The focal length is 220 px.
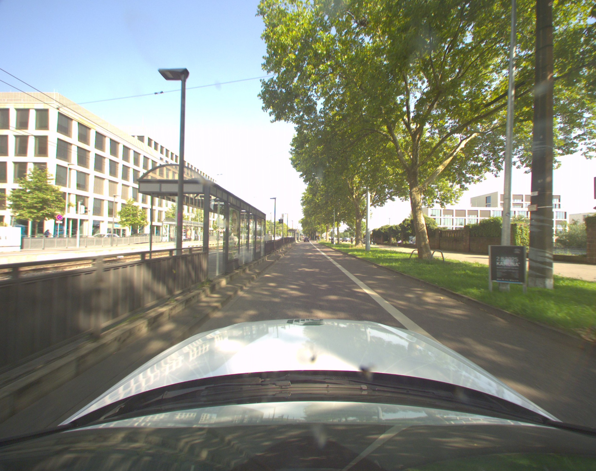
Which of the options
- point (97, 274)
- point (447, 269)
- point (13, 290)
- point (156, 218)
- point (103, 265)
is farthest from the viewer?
point (156, 218)

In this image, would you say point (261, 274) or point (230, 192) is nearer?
point (230, 192)

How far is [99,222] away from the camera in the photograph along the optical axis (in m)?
38.8

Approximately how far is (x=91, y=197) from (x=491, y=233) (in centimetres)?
5438

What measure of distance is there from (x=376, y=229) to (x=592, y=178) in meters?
34.9

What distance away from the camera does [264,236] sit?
13878mm

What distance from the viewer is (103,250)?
1456cm

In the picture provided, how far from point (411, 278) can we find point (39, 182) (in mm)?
36834

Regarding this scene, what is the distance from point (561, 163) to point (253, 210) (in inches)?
750

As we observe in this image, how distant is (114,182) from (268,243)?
43027 mm

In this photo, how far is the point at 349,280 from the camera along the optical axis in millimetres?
7459

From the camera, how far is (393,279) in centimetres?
756

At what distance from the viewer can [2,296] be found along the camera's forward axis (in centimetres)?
379

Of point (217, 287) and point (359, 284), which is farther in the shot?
point (359, 284)

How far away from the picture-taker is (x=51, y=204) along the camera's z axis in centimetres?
2377

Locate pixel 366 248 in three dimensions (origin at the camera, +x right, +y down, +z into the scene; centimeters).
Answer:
(691, 151, 2410)

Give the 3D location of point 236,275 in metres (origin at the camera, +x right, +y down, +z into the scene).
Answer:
(-2.22, 1.40, 7.58)

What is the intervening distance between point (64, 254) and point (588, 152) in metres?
29.2

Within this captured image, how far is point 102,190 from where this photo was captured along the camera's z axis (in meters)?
39.0

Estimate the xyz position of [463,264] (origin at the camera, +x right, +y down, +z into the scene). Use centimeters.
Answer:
(810, 150, 1120)

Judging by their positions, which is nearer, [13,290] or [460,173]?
[13,290]

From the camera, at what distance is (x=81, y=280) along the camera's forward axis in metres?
5.13

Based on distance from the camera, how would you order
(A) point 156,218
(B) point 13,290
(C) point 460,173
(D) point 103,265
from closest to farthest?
(B) point 13,290, (D) point 103,265, (C) point 460,173, (A) point 156,218
